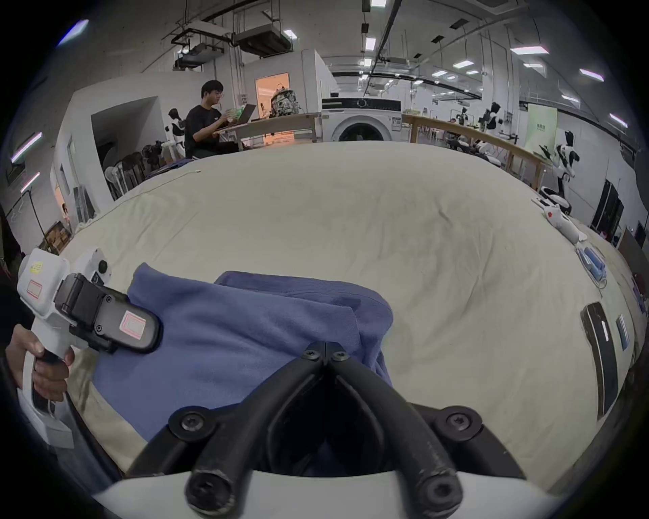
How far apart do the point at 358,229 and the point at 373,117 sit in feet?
4.44

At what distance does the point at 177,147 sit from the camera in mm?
2601

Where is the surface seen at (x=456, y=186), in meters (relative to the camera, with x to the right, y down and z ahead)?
(0.292, -0.163, 0.341)

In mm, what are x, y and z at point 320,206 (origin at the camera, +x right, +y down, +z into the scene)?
(-6, -77, 276)

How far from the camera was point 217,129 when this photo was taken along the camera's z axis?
131.3 centimetres

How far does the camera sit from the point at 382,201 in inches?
11.13

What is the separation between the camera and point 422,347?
4.88 inches

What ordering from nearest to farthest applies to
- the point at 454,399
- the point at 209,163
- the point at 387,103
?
the point at 454,399
the point at 209,163
the point at 387,103

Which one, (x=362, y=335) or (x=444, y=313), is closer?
(x=362, y=335)

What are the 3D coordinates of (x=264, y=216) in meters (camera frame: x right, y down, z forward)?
(-0.087, -0.063, 0.266)

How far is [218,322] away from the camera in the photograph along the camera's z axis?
4.82 inches

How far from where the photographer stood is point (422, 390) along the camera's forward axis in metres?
0.10

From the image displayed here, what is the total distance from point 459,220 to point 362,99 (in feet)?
4.37

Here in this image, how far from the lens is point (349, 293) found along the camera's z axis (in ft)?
0.46

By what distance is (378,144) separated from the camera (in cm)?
72.4

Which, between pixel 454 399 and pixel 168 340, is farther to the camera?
pixel 168 340

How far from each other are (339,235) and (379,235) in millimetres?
47

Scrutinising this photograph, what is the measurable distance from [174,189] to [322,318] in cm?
63.9

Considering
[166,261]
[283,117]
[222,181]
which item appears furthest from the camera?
[283,117]

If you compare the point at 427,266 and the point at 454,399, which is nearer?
the point at 454,399

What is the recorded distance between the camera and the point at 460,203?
0.28m

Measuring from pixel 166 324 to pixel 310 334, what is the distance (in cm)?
12.6

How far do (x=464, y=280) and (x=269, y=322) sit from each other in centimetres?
18.5
